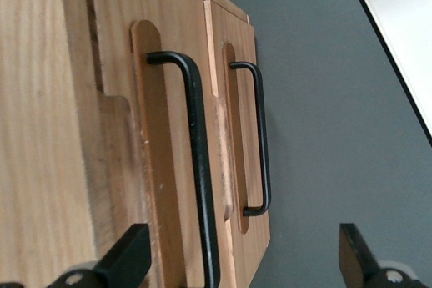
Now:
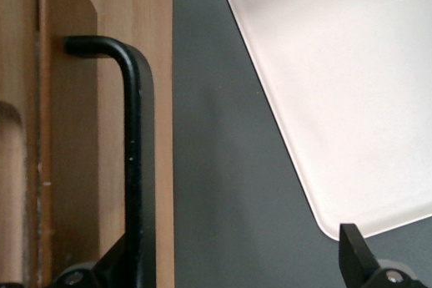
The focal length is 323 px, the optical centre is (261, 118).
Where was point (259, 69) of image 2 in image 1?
[386, 41]
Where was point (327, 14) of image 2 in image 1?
out of view
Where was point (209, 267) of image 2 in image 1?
[347, 219]
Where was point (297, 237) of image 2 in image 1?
[428, 188]
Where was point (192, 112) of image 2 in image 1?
[323, 85]
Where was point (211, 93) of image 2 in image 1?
[340, 66]
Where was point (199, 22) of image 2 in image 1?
[325, 3]
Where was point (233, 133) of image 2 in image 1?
[364, 100]
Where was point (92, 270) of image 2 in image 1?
on the gripper
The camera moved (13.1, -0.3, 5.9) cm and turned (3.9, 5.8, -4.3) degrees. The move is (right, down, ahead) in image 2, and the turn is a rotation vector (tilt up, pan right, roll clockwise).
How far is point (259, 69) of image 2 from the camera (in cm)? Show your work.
Match in image 1: (386, 41)
Lens distortion: small
With the camera's turn undone = (386, 41) rotated by (-3.9, -5.8, 4.3) degrees = (353, 74)
Shift in x = 353 - 259 = 94 px
Pixels from centre = 353 - 261 = 92 px
Depth = (focal length * move right - pixels from centre * move ahead) / shift = (323 * 13.1 - 92 * 5.9) / 94 = (4231.3 - 542.8) / 94 = 3688.5 / 94 = 39.2 cm
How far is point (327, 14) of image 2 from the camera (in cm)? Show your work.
Match in image 1: out of view, so can't triangulate
Depth by eye: about 37.5 cm
